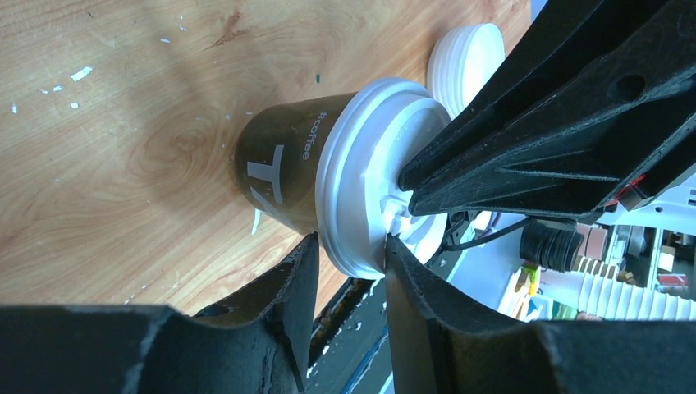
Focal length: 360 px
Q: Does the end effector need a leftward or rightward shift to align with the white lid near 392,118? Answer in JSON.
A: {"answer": "right"}
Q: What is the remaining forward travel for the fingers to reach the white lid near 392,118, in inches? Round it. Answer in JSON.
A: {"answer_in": 1}
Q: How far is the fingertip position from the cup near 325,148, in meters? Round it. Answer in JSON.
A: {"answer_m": 0.04}
